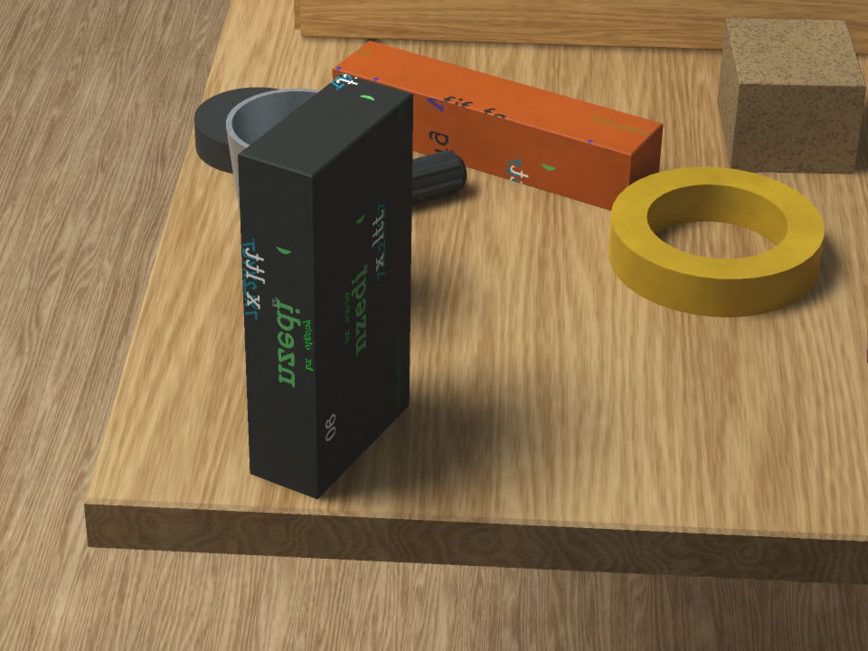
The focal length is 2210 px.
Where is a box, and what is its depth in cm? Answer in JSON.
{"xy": [515, 127], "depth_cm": 125.0}
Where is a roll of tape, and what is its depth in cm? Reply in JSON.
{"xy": [711, 276], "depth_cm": 114.8}
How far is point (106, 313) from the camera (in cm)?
234.6
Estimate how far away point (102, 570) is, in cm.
200.7
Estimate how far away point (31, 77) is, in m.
2.775
